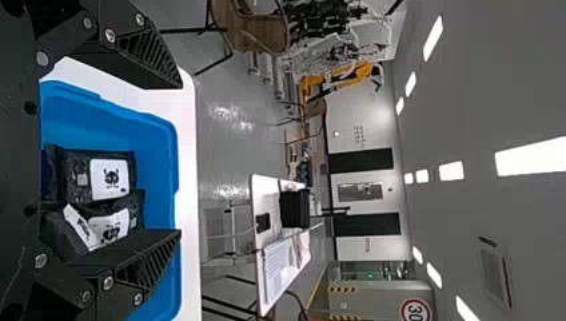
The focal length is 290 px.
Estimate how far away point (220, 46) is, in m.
2.782
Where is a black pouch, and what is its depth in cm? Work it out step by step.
Position in the image: (92, 177)
Endpoints: (49, 172), (135, 180)
Apparent size = √((135 - 49)² + (180 - 172)²) = 86 px
True size ≈ 11.9 cm
Distance = focal length · true size / apparent size = 290 · 11.9 / 86 = 40.1 cm
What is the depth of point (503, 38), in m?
2.921
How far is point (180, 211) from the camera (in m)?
0.633
